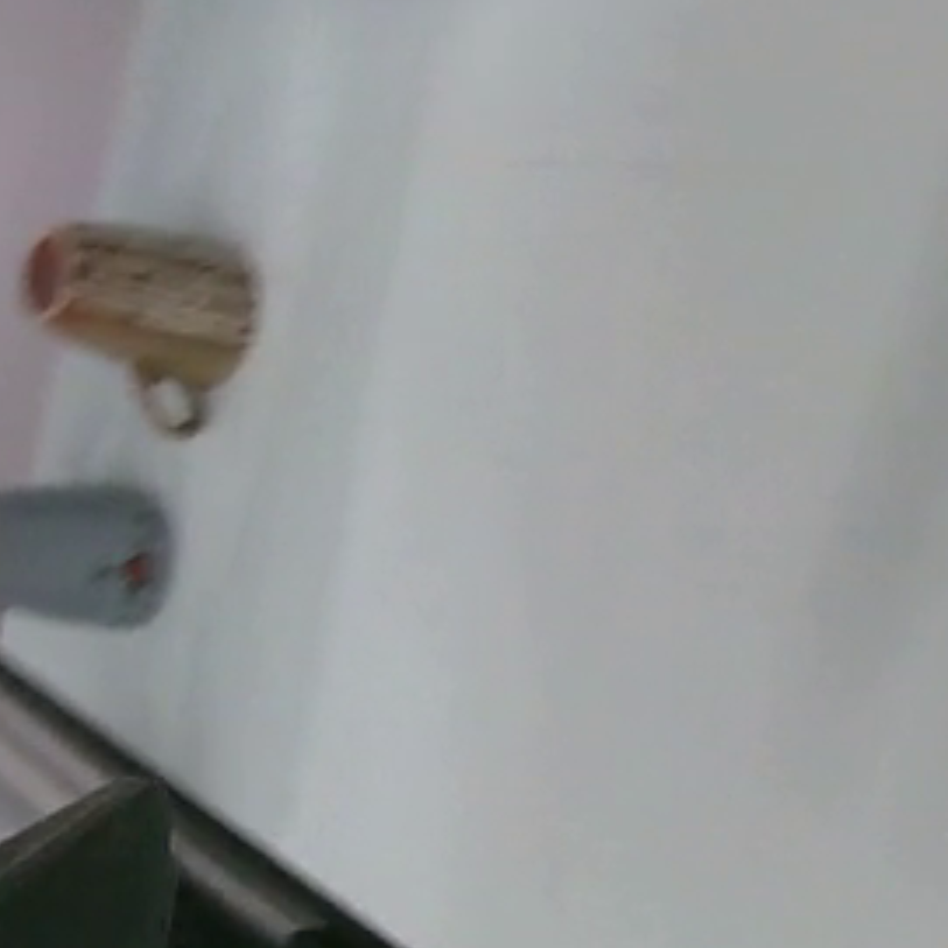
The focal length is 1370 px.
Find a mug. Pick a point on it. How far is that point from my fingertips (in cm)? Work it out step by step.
Where the fingertips would meet: pixel (564, 801), depth: about 14.9 cm
Mug: pixel (159, 302), depth: about 58.9 cm
Forward = object depth - fingertip depth = 58.9 - 14.9 = 44.0 cm
Right of the fingertips: about -17.9 cm
Down from the fingertips: about -16.5 cm
Distance = sqrt(forward^2 + right^2 + down^2) = sqrt(44.0^2 + (-17.9)^2 + (-16.5)^2) = 50.3 cm
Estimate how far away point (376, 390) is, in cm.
56.8
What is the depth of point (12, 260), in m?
0.765
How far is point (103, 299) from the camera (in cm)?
57.4
